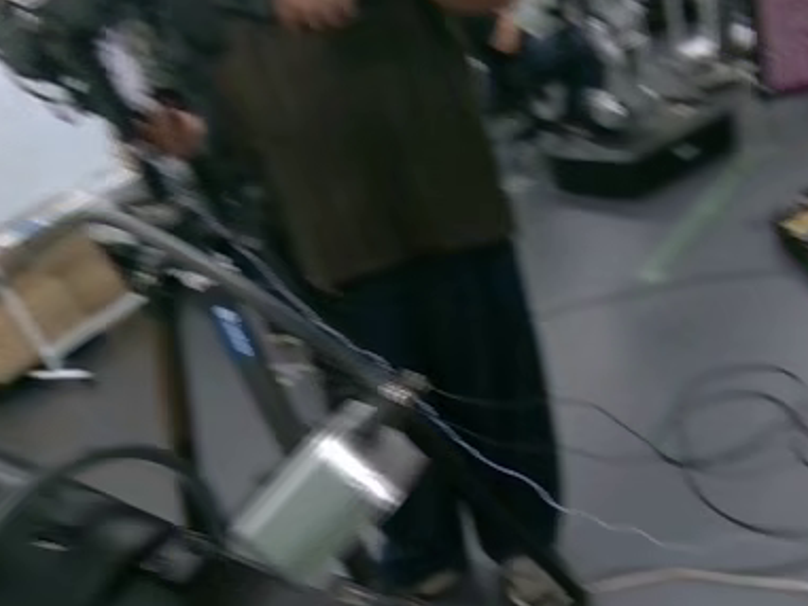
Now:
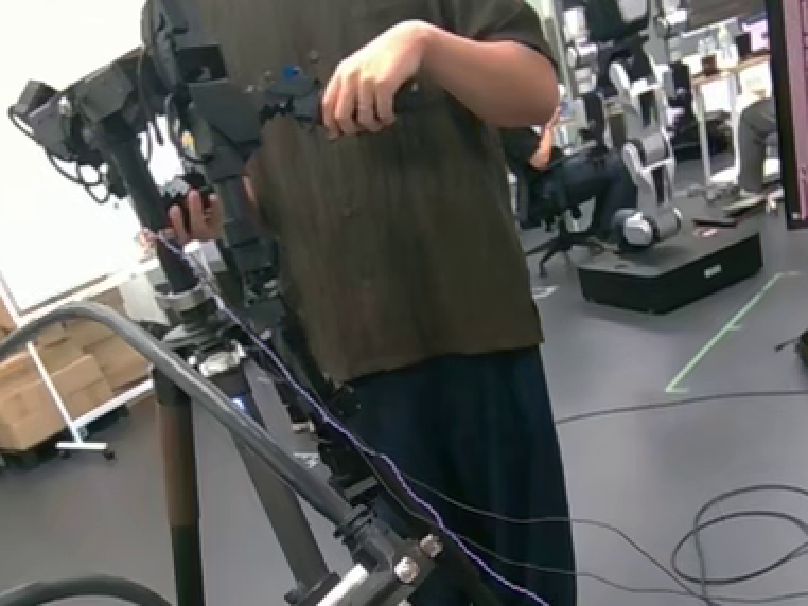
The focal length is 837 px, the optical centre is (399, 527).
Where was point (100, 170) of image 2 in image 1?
[68, 86]
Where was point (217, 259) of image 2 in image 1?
[190, 173]
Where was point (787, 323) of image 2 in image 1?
[763, 201]
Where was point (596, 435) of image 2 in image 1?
[577, 329]
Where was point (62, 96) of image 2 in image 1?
[24, 9]
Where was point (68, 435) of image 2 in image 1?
[44, 364]
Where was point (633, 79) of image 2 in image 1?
out of view
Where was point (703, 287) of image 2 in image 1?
[677, 168]
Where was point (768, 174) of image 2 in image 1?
[738, 42]
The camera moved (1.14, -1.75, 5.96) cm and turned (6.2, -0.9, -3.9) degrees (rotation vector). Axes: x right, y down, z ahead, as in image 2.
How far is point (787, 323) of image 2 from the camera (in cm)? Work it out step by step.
In image 1: (763, 201)
Lens distortion: small
With the camera's turn undone = (763, 201) rotated by (-6.2, 0.9, 3.9) degrees = (784, 324)
Disparity in x = 784 - 787 = -3 px, too small to triangulate
Depth by eye: about 332.7 cm
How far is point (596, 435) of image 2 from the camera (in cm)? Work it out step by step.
In image 1: (577, 329)
Lens distortion: small
With the camera's turn undone = (577, 329) rotated by (-6.2, 0.9, 3.9) degrees = (597, 435)
Disparity in x = 597 - 596 = 1 px, too small to triangulate
Depth by eye: about 297.3 cm
